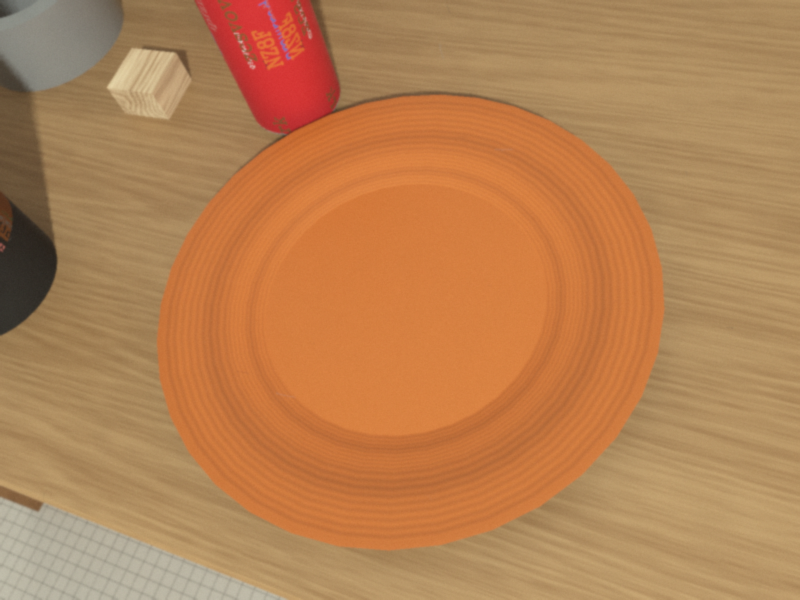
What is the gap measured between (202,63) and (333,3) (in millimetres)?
91

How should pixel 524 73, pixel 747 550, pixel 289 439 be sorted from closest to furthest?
pixel 747 550 < pixel 289 439 < pixel 524 73

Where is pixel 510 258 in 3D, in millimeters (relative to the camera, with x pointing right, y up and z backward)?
(53, 20, -361)

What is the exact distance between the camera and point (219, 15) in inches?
14.01

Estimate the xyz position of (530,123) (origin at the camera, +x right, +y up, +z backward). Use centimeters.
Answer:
(6.6, 9.0, -38.4)

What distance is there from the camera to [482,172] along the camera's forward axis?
384 mm

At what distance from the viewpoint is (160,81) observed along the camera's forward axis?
442 millimetres

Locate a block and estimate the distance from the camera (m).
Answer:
(150, 83), 0.442 m

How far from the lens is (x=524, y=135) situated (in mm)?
383

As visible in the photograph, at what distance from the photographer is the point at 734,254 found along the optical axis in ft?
1.131

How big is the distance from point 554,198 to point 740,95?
11.6 cm

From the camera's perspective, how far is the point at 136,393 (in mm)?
369

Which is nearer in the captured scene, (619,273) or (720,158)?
(619,273)

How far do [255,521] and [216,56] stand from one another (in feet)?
0.968

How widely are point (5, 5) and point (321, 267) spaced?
327 millimetres

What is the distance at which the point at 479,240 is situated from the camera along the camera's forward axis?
0.369 metres

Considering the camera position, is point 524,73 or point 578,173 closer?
point 578,173

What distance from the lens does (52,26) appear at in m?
0.460
